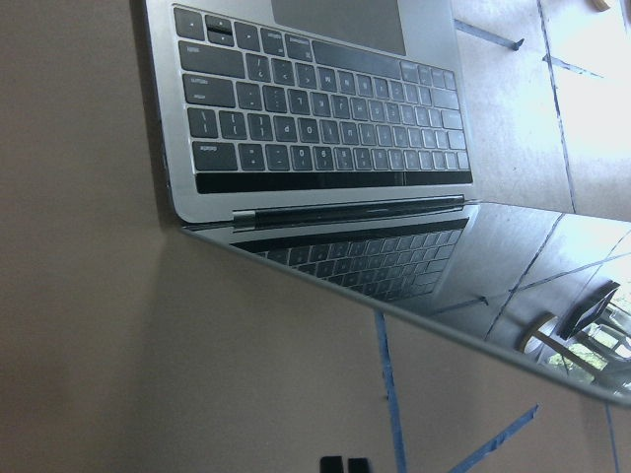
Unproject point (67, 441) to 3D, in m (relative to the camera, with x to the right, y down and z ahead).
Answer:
(-0.107, 0.088, 0.197)

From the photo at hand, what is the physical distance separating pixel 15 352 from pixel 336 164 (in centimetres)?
21.1

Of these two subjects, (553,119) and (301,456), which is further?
(553,119)

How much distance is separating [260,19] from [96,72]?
112mm

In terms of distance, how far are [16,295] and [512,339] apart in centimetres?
19.2

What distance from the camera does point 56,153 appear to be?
20.9 centimetres

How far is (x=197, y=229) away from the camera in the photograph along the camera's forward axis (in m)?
0.242

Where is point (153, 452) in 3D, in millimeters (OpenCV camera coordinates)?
(-78, 102, 219)

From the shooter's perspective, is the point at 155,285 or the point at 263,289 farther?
the point at 263,289

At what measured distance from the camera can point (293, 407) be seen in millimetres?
274

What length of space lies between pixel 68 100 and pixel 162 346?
126 millimetres

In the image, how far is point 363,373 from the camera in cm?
31.5

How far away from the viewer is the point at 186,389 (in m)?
0.234

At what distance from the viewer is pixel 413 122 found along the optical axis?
376 millimetres

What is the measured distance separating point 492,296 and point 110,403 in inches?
6.81

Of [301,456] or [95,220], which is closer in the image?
[95,220]

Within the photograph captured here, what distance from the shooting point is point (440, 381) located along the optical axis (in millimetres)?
369

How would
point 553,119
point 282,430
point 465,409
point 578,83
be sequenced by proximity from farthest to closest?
point 578,83 > point 553,119 > point 465,409 > point 282,430

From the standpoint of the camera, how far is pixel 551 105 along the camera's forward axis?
592 millimetres

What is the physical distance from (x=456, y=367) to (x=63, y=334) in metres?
0.302

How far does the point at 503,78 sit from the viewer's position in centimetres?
51.1

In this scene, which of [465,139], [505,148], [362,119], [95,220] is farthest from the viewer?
[505,148]

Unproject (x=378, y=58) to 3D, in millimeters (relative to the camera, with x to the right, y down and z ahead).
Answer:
(48, -141, 357)
